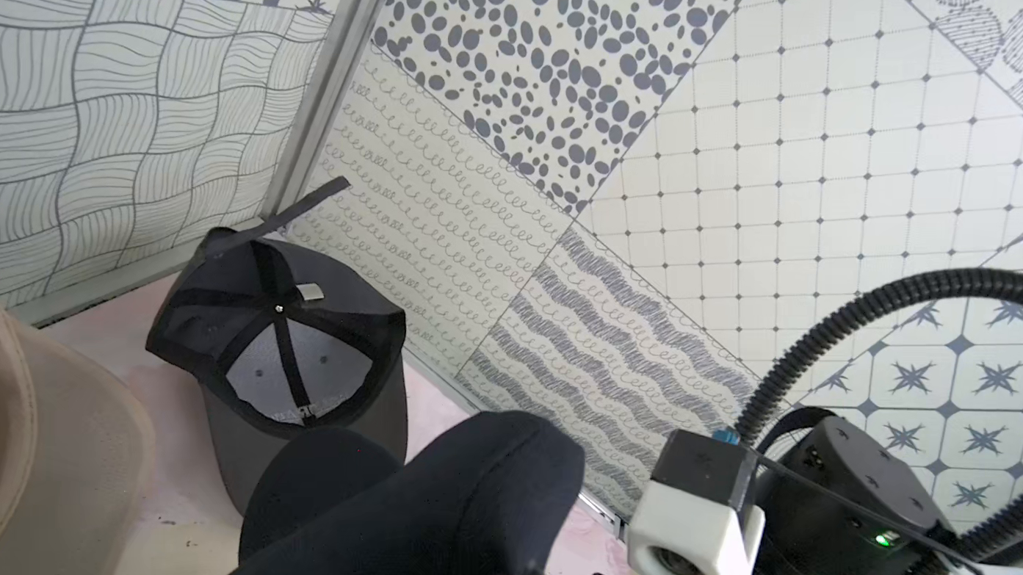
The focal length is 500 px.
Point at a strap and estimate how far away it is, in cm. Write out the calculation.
Location: (338, 185)
Edges: (206, 254), (348, 182)
Size in the image = √((348 - 206)² + (254 - 182)²) = 159 px
Actual size ≈ 12.8 cm
Depth = focal length × actual size / size in the image = 500 × 12.8 / 159 = 40.3 cm
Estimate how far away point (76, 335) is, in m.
0.432
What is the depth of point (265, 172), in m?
0.648
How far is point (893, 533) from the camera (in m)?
0.205
